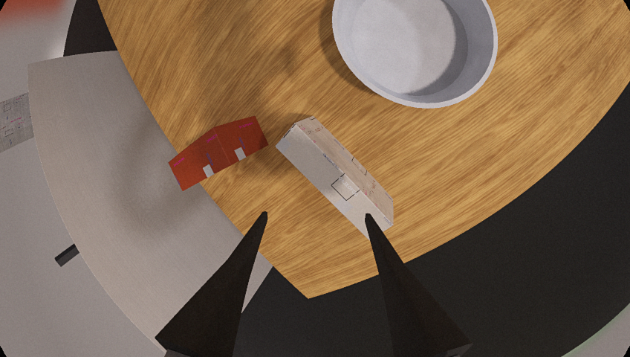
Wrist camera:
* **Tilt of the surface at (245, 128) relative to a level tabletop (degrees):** 90 deg
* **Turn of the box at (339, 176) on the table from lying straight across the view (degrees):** 42 deg
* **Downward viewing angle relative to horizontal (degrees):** 61 deg
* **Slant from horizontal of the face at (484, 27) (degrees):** 88 deg
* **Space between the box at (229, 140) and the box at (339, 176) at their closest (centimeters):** 4.1 cm
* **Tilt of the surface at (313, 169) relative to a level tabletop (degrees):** 0 deg
